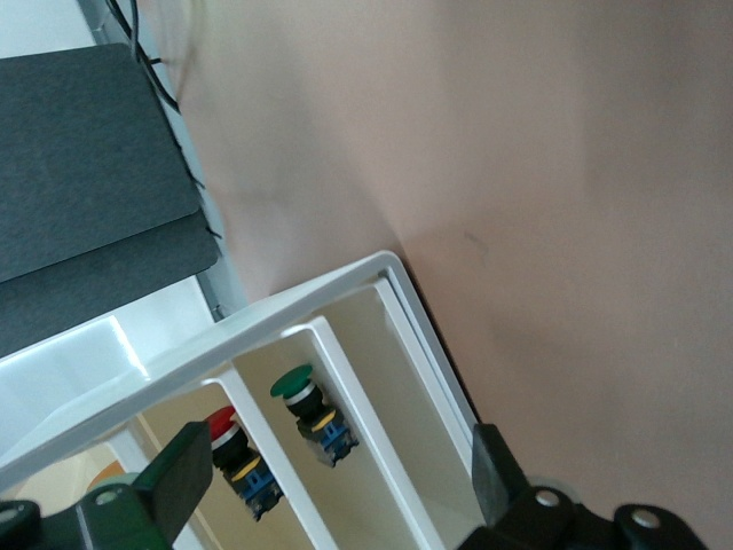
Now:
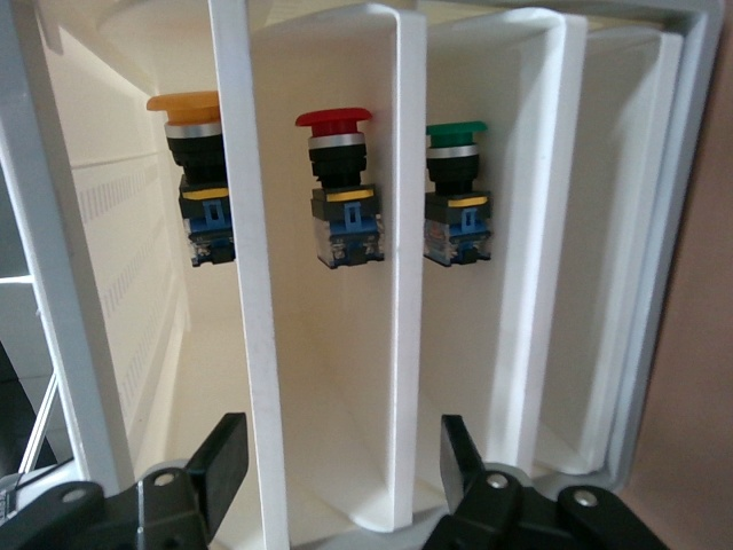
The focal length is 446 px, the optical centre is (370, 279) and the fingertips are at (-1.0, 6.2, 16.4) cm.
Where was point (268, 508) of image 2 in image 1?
out of view
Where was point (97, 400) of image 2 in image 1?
out of view
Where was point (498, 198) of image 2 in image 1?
[341, 405]
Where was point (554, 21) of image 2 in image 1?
[305, 327]
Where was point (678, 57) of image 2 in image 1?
[391, 287]
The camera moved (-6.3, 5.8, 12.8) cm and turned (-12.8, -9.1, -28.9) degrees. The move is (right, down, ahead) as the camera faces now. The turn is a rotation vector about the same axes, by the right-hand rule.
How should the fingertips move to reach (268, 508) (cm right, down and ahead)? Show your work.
In image 1: out of view, so can't triangulate
Depth ≈ 19.9 cm
Right of the camera = (x - centre x) · depth / focal length = (268 - 370) · 19.9 / 446 = -4.6 cm
Down from the camera = (y - centre y) · depth / focal length = (508 - 279) · 19.9 / 446 = 10.2 cm
Offset = (right, down, depth) - fingertips = (-4.6, 10.2, 19.9) - (-1.0, 6.2, 16.4) = (-3.6, 4.0, 3.5) cm
Between the fingers? no
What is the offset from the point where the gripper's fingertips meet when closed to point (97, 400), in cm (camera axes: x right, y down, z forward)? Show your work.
In image 1: out of view, so can't triangulate
Depth ≈ 16.2 cm
Right of the camera = (x - centre x) · depth / focal length = (97 - 370) · 16.2 / 446 = -9.9 cm
Down from the camera = (y - centre y) · depth / focal length = (400 - 279) · 16.2 / 446 = 4.4 cm
Offset = (right, down, depth) - fingertips = (-9.9, 4.4, 16.2) - (-1.0, 6.2, 16.4) = (-8.9, -1.8, -0.2) cm
Between the fingers? no
